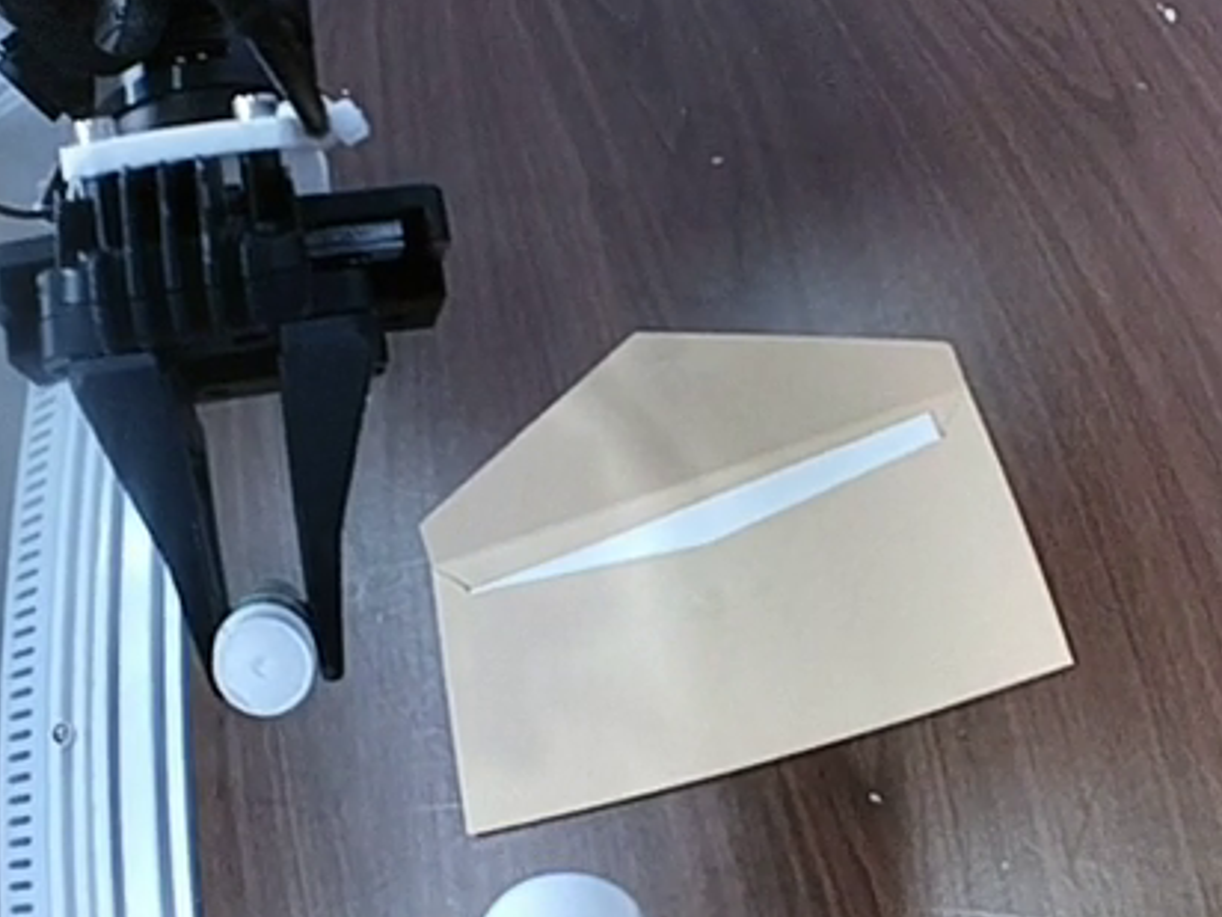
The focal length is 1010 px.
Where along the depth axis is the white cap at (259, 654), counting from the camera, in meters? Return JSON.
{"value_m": 0.175}
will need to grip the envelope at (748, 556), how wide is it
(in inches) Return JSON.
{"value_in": 8.6}
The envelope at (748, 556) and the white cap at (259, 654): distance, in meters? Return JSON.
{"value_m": 0.218}
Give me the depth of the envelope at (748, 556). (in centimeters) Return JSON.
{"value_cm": 35.5}
